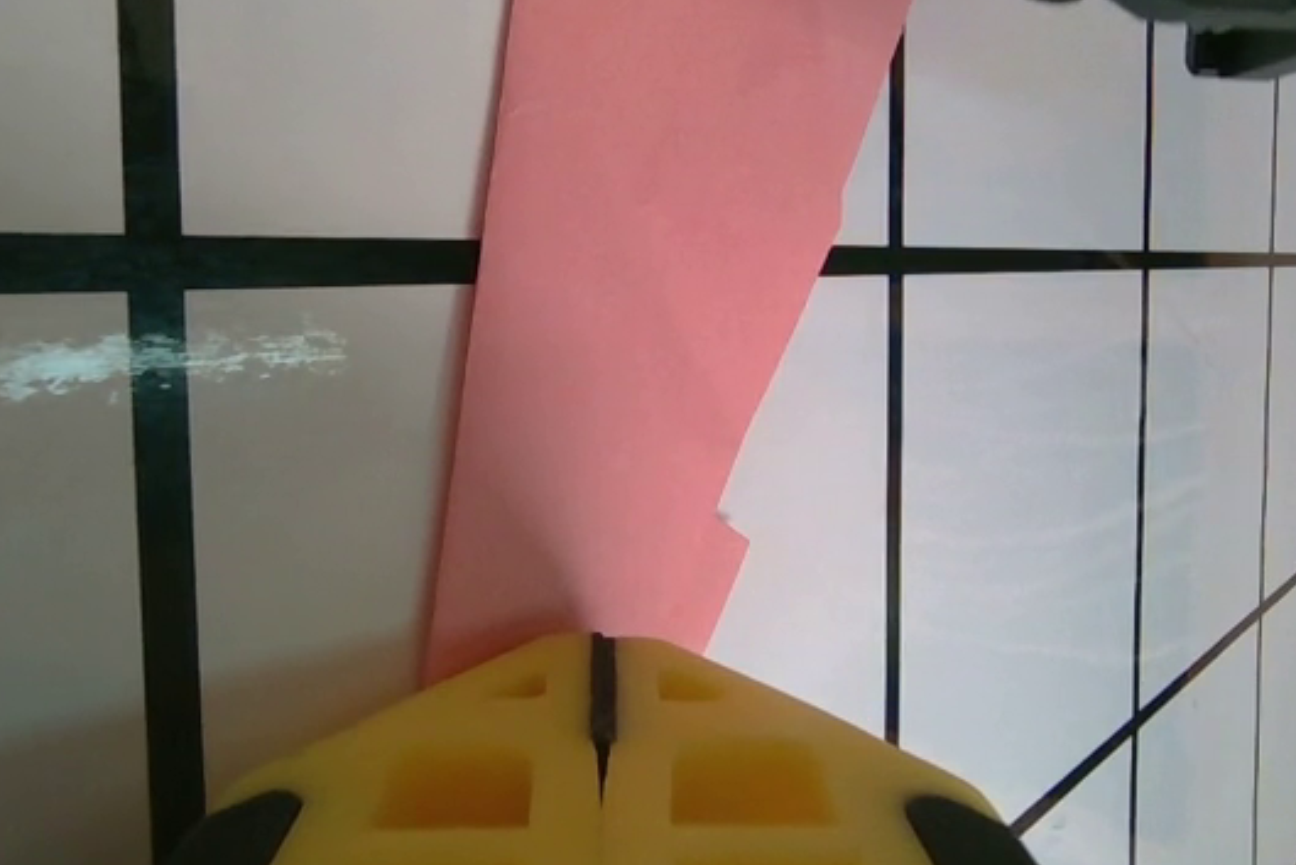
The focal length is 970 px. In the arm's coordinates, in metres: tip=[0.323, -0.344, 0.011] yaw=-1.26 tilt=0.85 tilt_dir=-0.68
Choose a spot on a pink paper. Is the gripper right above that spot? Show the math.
Pink paper: pixel (704, 20)
Spot straight below the gripper: (567, 672)
Gap right in the picture: about 0.019 m
Gap up in the picture: about 0.069 m
Picture right, in the arm's axes = (cos(yaw), sin(yaw)) = (cos(-1.26), sin(-1.26)) = (0.306, -0.952)
Picture up, in the arm's axes = (-sin(yaw), cos(yaw)) = (0.952, 0.306)
Move = gap right * picture right + gap up * picture up = 0.019 * (0.306, -0.952) + 0.069 * (0.952, 0.306) = (0.072, 0.003) m
Target = tip + move = (0.323, -0.344) + (0.072, 0.003) = (0.395, -0.341) m
Distance to move = sqrt(0.072^2 + 0.003^2) = 0.072 m
Lined up (within 0.02 m)? 0.072 >= 0.02, so no
